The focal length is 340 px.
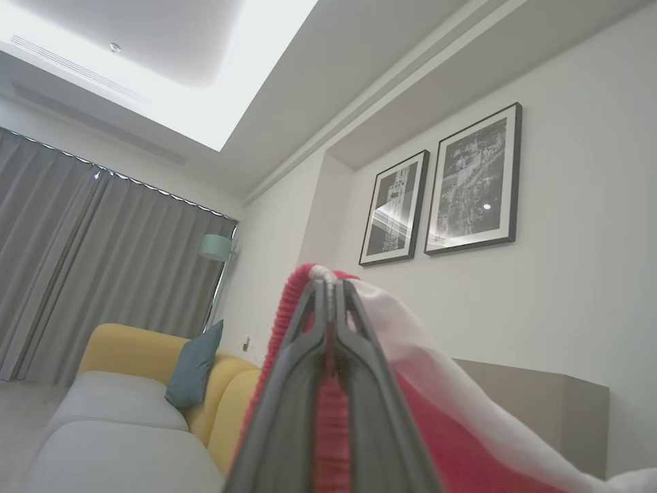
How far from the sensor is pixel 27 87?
289.9 cm

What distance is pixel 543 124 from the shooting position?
4.325 feet

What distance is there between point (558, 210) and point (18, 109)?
4288 mm

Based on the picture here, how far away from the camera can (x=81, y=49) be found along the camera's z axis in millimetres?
2443

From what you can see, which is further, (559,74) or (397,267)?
(397,267)

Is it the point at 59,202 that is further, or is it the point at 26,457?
the point at 59,202

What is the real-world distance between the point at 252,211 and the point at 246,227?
192 mm

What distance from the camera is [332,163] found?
2.435m

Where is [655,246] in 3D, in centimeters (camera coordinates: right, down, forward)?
(88.8, -0.2, 87.7)

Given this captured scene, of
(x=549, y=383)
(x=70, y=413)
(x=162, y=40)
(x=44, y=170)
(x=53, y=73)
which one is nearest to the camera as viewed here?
(x=549, y=383)

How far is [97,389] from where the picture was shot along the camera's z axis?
170.1cm

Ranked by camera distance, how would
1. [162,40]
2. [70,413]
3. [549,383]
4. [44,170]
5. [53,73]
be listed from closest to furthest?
[549,383] < [70,413] < [162,40] < [53,73] < [44,170]

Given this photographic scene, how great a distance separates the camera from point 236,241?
3.786 m

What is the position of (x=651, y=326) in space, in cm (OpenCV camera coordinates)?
(83.1, 20.4, 82.1)

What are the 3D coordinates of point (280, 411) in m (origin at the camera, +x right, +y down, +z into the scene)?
(-0.009, 0.031, 0.061)

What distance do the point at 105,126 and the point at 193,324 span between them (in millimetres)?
2157

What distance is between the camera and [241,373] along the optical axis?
1.603 meters

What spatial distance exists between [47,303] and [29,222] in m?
0.760

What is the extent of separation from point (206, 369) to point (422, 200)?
4.759 ft

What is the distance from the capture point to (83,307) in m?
3.078

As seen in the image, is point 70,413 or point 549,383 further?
point 70,413

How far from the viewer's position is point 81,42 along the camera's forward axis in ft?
7.786

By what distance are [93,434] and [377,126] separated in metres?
2.018
